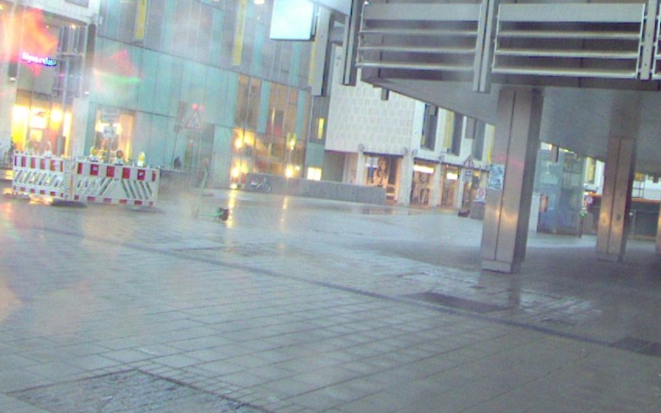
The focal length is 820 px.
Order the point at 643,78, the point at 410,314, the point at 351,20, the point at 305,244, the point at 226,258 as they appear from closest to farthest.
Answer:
the point at 410,314 → the point at 643,78 → the point at 226,258 → the point at 351,20 → the point at 305,244

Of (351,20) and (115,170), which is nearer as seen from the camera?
(351,20)

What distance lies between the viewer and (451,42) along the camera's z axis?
14183 mm

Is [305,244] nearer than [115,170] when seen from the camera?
Yes

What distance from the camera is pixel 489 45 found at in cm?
1257

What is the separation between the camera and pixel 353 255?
1449 cm

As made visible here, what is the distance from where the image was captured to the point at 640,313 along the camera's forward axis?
1085cm

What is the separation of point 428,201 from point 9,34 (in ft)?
134

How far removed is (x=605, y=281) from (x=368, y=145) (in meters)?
63.6

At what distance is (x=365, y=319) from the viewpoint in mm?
8314

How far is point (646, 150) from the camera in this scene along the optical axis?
2305cm

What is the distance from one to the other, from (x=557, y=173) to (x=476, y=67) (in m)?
30.9

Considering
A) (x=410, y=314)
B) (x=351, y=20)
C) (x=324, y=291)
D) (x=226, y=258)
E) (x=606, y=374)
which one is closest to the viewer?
(x=606, y=374)

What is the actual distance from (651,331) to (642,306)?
220 cm

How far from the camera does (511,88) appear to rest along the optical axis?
46.0ft

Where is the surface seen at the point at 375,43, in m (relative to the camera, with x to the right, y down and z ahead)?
(0.85, -2.87, 15.02)

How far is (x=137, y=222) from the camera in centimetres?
2081

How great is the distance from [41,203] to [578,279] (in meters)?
12.7

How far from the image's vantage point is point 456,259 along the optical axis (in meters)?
15.7

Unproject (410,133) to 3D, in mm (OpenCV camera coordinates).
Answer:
(7453, -6428, 74603)

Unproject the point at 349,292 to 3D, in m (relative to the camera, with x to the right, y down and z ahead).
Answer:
(0.26, 1.01, 10.04)

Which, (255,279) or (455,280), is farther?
(455,280)

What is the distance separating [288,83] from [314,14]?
59150mm
